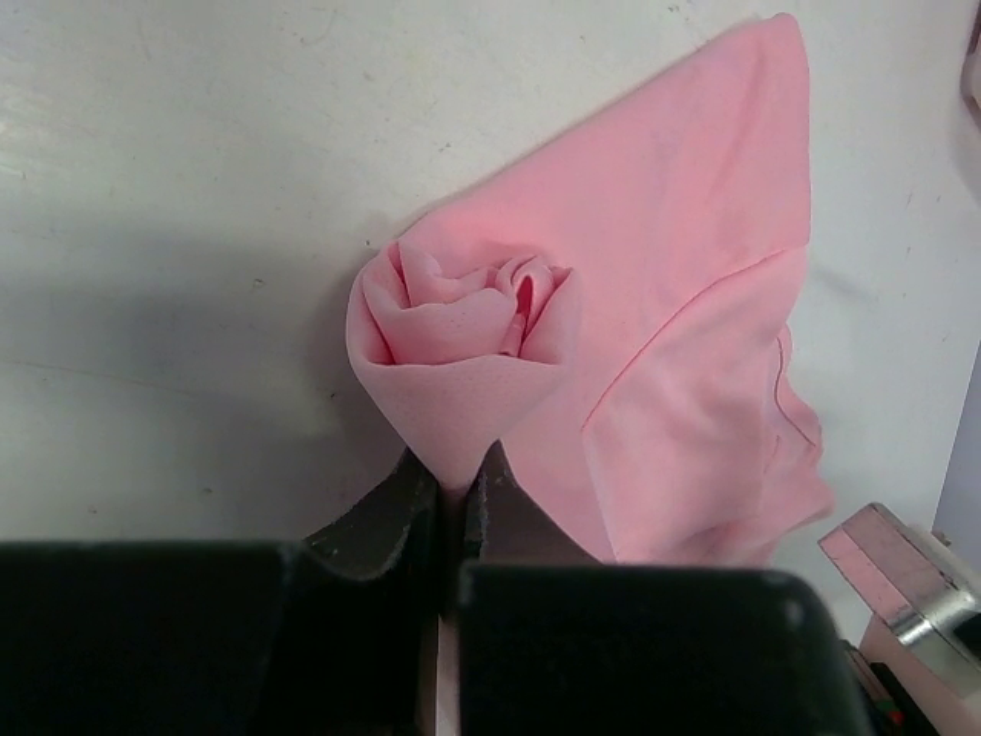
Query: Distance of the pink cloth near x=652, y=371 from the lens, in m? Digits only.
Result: 0.221
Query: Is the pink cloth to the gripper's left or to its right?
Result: right
